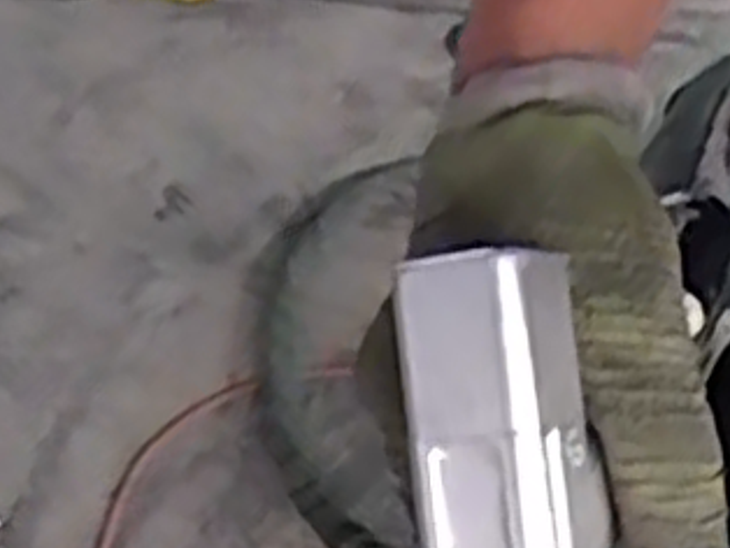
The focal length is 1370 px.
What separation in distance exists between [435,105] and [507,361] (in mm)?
1388

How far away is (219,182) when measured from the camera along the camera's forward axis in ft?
5.34

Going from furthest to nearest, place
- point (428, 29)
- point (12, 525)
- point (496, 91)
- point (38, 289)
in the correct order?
point (428, 29)
point (38, 289)
point (12, 525)
point (496, 91)

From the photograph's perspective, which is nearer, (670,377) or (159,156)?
(670,377)

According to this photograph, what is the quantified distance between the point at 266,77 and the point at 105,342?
444mm

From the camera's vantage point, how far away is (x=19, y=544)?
4.314 ft

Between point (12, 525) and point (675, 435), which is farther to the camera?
point (12, 525)

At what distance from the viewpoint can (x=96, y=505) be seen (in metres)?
1.35

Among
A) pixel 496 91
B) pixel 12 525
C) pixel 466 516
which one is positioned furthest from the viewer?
pixel 12 525

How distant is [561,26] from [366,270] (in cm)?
113.5

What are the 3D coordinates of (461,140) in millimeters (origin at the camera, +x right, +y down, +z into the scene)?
(27, -37, 387)

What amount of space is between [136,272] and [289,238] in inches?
7.02

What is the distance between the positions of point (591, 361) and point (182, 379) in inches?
44.68

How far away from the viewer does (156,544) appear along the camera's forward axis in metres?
1.33

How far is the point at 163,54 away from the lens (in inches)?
69.60

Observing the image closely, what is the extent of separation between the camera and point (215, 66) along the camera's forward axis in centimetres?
176.2

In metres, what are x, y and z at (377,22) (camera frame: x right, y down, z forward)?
(0.016, -0.325, 1.789)

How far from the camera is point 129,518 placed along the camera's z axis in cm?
134.4

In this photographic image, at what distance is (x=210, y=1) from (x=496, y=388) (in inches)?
61.77

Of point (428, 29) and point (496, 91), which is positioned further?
point (428, 29)

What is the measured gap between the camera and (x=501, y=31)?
1.301ft

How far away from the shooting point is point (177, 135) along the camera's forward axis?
1.68 m

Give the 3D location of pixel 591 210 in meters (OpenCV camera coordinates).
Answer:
(0.059, -0.017, 0.361)
